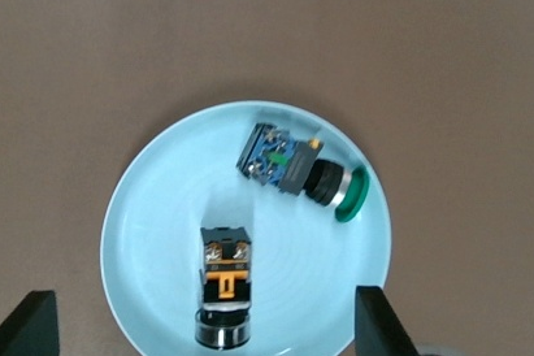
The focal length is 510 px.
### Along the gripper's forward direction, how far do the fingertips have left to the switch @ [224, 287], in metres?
Along the gripper's pointing direction, the switch @ [224, 287] lies ahead of the fingertips by 0.12 metres.

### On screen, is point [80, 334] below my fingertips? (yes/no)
Yes.

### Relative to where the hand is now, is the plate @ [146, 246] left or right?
Horizontally, the plate @ [146, 246] is offset from the gripper to the left.

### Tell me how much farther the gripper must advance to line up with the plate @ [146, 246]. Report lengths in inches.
Moving straight along its axis, the tool tip reaches the level of the plate @ [146, 246] after 6 inches.

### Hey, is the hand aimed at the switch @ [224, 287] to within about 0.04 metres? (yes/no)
No.

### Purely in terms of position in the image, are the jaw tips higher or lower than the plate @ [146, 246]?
The jaw tips are lower in the image.

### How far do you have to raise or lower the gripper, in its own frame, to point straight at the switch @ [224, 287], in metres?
The up/down move of the end effector in its own frame that lines it up with the switch @ [224, 287] is 0.05 metres down.

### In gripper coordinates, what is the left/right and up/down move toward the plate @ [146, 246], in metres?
The in-plane displacement from the gripper axis to the plate @ [146, 246] amounts to 0.05 metres left and 0.04 metres down.

